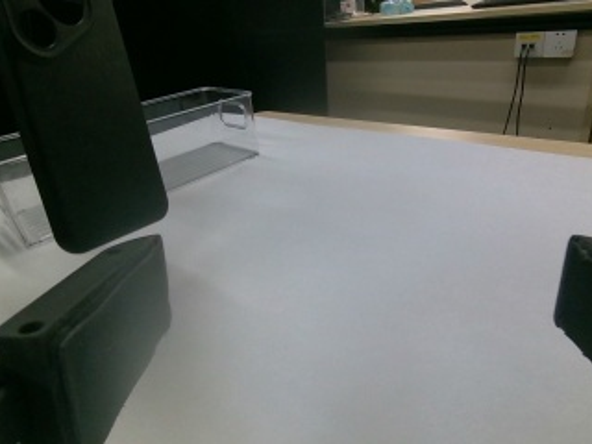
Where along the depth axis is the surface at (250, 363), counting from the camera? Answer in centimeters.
about 20.4 centimeters
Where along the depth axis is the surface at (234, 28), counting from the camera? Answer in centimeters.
about 117.6 centimeters
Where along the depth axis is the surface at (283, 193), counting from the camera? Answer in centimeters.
about 38.0 centimeters
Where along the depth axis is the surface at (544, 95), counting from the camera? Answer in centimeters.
about 131.9 centimeters
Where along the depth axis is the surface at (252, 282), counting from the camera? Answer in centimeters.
about 26.5 centimeters
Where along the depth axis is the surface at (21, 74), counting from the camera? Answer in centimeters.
about 19.8 centimeters
